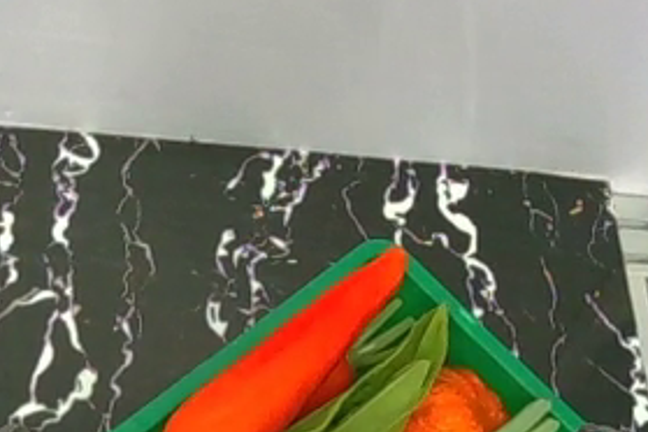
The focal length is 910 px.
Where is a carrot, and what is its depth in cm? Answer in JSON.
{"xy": [277, 379], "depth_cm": 46.7}
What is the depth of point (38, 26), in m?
0.534
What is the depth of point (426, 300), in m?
0.524
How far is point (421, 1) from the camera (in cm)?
51.9
